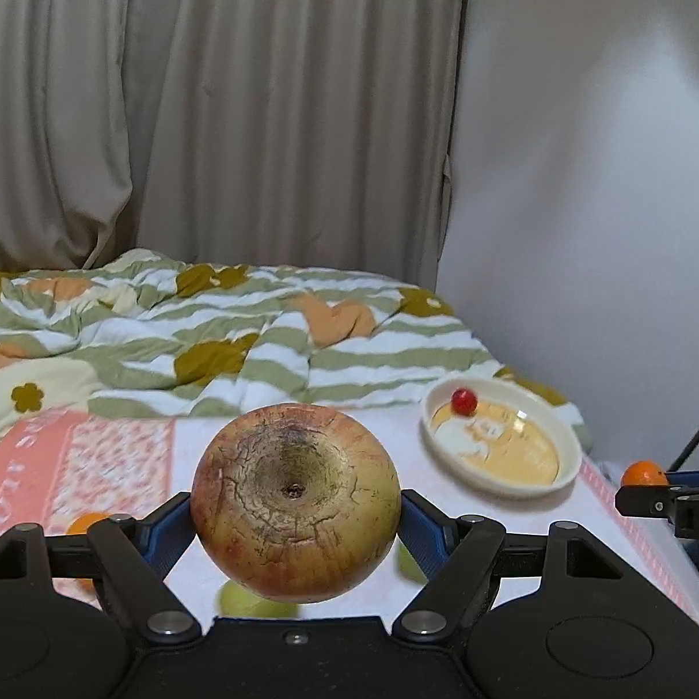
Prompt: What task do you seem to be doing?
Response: Picking up and moving fruit

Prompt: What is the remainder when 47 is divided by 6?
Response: The remainder is 5.

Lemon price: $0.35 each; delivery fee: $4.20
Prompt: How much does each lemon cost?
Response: Each lemon costs $0.35.

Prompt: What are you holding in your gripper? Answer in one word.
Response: Apple

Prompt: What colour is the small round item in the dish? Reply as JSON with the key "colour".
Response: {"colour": "red"}

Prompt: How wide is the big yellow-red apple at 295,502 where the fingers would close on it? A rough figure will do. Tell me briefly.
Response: Maybe 65 millimetres.

